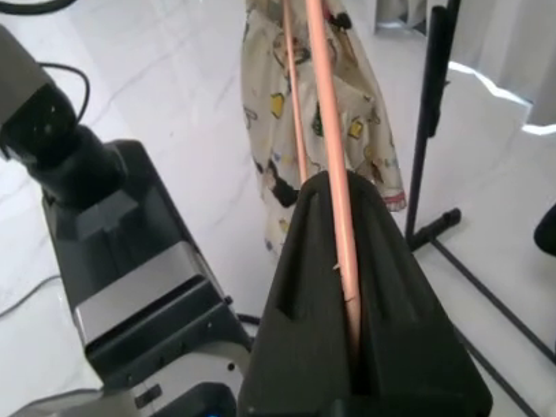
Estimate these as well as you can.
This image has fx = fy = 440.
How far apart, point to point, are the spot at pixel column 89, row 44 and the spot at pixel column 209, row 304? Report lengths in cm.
222
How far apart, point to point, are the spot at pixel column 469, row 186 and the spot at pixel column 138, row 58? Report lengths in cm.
161
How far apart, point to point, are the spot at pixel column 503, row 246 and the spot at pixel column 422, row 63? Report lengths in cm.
89
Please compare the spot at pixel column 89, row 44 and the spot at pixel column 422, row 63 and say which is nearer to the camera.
spot at pixel column 422, row 63
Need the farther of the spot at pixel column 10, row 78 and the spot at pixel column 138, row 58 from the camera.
spot at pixel column 138, row 58
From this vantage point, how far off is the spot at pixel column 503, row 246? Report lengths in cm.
125
